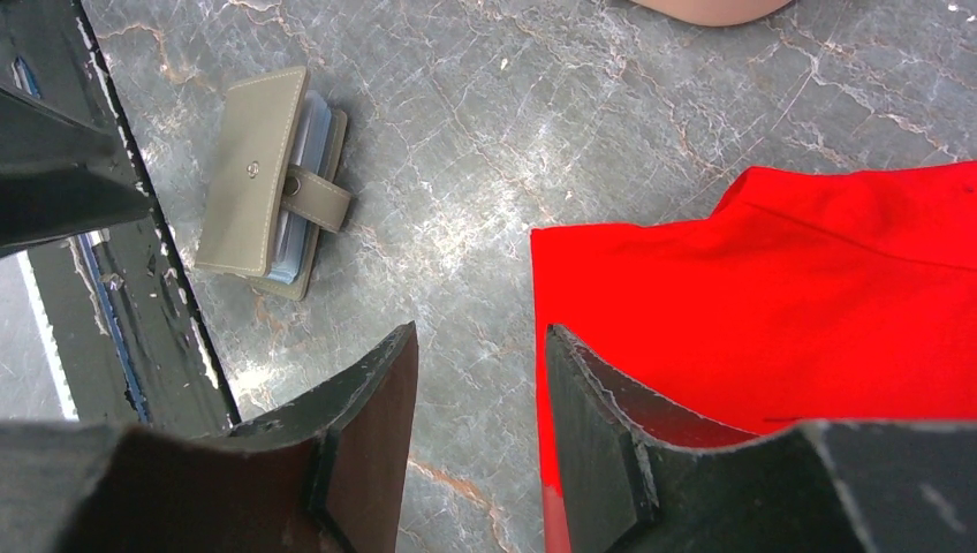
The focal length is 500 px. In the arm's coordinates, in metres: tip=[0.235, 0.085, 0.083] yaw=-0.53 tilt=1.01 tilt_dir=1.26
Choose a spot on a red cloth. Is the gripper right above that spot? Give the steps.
Red cloth: pixel (785, 310)
Spot straight below the gripper: (538, 330)
Error right in the image ≈ 0.094 m
Error up in the image ≈ 0.008 m
Image right, in the arm's axes = (cos(yaw), sin(yaw)) = (cos(-0.53), sin(-0.53)) = (0.863, -0.506)
Image up, in the arm's axes = (-sin(yaw), cos(yaw)) = (0.506, 0.863)
Move = error right × image right + error up × image up = 0.094 × (0.863, -0.506) + 0.008 × (0.506, 0.863) = (0.085, -0.041) m
Target = tip + move = (0.235, 0.085) + (0.085, -0.041) = (0.320, 0.044) m
Length of the move = √(0.085² + (-0.041)²) = 0.094 m
Lined up (within 0.02 m)? 0.094 ≥ 0.02, so no
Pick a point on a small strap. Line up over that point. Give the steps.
Small strap: pixel (313, 198)
Spot straight below the gripper: (538, 330)
Error right in the image ≈ -0.108 m
Error up in the image ≈ 0.063 m
Image right, in the arm's axes = (cos(yaw), sin(yaw)) = (cos(-0.53), sin(-0.53)) = (0.863, -0.506)
Image up, in the arm's axes = (-sin(yaw), cos(yaw)) = (0.506, 0.863)
Move = error right × image right + error up × image up = -0.108 × (0.863, -0.506) + 0.063 × (0.506, 0.863) = (-0.061, 0.109) m
Target = tip + move = (0.235, 0.085) + (-0.061, 0.109) = (0.174, 0.194) m
Length of the move = √((-0.061)² + 0.109²) = 0.125 m
Lined up already (within 0.02 m)? 0.125 ≥ 0.02, so no
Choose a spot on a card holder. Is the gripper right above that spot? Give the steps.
Card holder: pixel (259, 184)
Spot straight below the gripper: (538, 330)
Error right in the image ≈ -0.129 m
Error up in the image ≈ 0.069 m
Image right, in the arm's axes = (cos(yaw), sin(yaw)) = (cos(-0.53), sin(-0.53)) = (0.863, -0.506)
Image up, in the arm's axes = (-sin(yaw), cos(yaw)) = (0.506, 0.863)
Move = error right × image right + error up × image up = -0.129 × (0.863, -0.506) + 0.069 × (0.506, 0.863) = (-0.076, 0.125) m
Target = tip + move = (0.235, 0.085) + (-0.076, 0.125) = (0.159, 0.210) m
Length of the move = √((-0.076)² + 0.125²) = 0.146 m
Lined up (within 0.02 m)? 0.146 ≥ 0.02, so no
